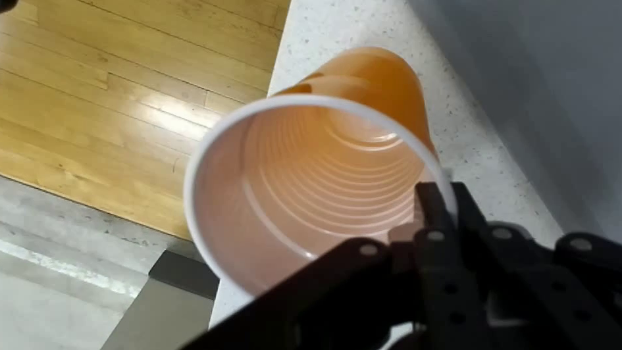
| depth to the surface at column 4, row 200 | 68.8 in |
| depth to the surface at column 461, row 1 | 9.9 in |
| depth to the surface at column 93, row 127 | 58.5 in |
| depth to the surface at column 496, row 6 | 9.8 in |
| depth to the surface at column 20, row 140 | 62.1 in |
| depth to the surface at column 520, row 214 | 12.6 in |
